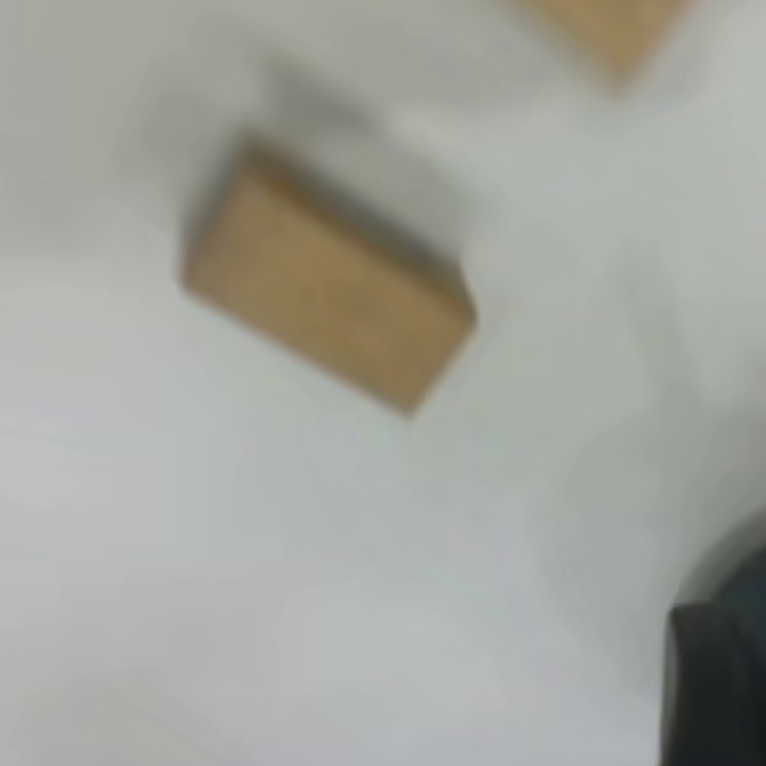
Q: Tell me how long the block located at column 304, row 266 is, end to end.
1) 2.7 centimetres 2) 6.2 centimetres 3) 4.0 centimetres
A: 2
